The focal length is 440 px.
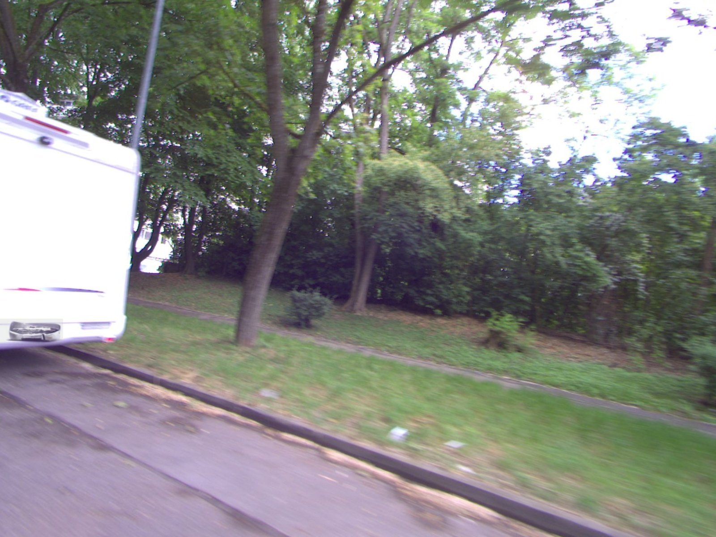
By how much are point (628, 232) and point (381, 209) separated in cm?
730

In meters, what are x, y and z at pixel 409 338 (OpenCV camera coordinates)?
(1.49, 1.96, 12.88)

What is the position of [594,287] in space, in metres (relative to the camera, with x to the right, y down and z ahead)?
(6.39, 0.49, 12.23)

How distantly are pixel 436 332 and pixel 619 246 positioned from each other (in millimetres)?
5423

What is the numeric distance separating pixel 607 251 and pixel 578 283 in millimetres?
1182

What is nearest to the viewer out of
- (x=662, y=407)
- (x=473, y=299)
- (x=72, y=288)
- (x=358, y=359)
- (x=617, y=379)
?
(x=72, y=288)

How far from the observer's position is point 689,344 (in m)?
10.9

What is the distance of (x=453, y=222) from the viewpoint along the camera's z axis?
562 inches

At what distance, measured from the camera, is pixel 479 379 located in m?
9.08

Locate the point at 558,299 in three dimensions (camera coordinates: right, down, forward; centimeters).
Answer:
(607, 91, 1366)

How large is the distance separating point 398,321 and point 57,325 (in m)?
11.2

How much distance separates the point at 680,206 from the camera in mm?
10919

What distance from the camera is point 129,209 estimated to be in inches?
215

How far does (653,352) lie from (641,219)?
3560mm

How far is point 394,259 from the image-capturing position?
15.6 meters

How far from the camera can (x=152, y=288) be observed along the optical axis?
1844 centimetres

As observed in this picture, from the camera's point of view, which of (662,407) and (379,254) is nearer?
(662,407)

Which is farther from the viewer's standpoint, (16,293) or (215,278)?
(215,278)

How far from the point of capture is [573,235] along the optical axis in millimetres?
12558

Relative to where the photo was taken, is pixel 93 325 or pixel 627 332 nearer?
pixel 93 325

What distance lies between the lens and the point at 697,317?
39.9 ft

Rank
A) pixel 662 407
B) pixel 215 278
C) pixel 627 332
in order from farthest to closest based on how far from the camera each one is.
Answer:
pixel 215 278
pixel 627 332
pixel 662 407

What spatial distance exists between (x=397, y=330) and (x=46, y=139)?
1083 cm
